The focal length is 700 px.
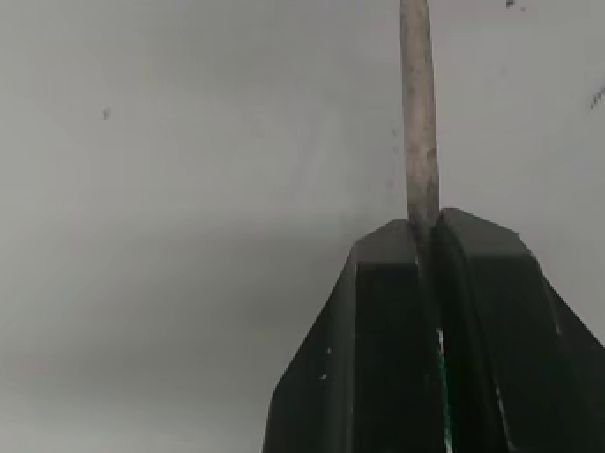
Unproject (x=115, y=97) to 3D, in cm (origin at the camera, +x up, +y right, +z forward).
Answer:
(2.7, -3.9, 14.6)

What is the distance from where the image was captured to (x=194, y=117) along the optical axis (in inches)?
5.61

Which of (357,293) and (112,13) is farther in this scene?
(112,13)

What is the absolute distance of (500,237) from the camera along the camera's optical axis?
81 millimetres

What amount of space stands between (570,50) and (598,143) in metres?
0.020

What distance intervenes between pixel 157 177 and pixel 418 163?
60 millimetres

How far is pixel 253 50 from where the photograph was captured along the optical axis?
14.3 cm

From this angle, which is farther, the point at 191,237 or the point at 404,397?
the point at 191,237

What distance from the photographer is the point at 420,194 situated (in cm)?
10.1

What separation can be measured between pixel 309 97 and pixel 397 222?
0.055 metres

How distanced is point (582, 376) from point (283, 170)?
0.084 meters

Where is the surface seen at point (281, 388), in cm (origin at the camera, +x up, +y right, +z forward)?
(-1.6, -0.2, 6.9)

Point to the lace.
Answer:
(415, 89)

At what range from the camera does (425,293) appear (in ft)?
0.238

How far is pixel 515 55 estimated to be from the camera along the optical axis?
0.445ft

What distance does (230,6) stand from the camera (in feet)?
0.474

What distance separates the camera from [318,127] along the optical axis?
139mm
